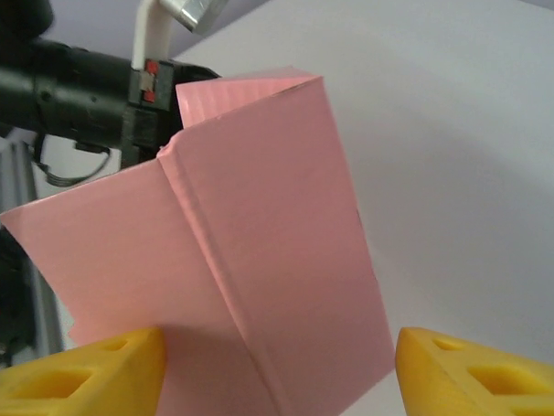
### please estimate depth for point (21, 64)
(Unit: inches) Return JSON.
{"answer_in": 7.9}

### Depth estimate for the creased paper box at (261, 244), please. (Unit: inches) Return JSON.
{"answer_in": 3.7}

